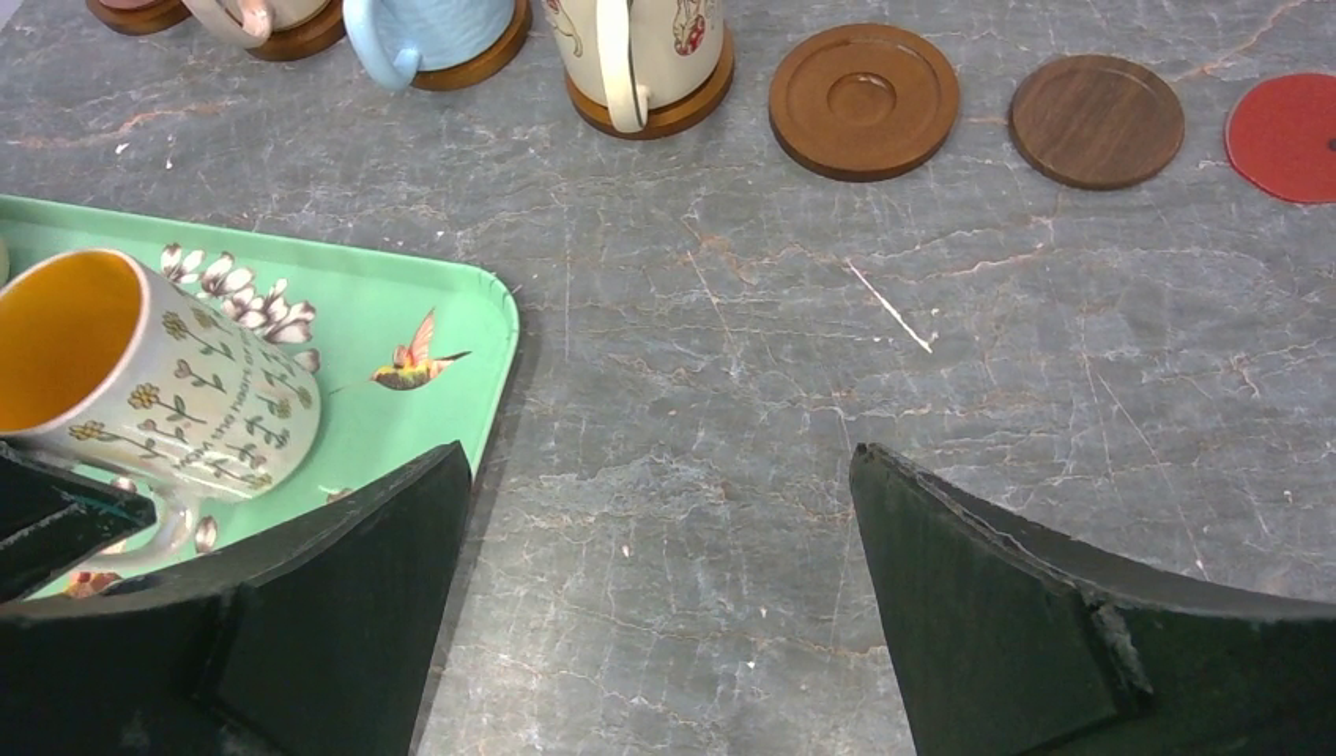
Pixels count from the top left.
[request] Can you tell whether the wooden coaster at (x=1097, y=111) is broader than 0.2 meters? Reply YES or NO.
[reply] NO
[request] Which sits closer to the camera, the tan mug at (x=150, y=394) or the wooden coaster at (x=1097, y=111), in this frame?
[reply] the tan mug
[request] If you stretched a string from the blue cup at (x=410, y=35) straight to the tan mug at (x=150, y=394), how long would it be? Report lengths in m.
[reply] 0.268 meters
